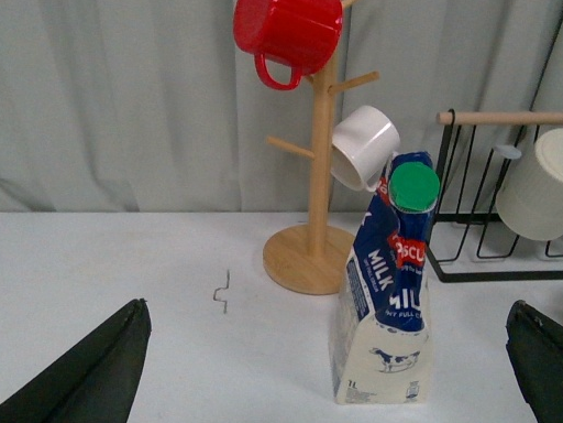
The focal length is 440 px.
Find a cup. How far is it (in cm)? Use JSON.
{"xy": [288, 20], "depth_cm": 34.1}
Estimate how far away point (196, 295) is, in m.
0.477
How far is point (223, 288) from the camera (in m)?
0.490
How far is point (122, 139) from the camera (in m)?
0.533
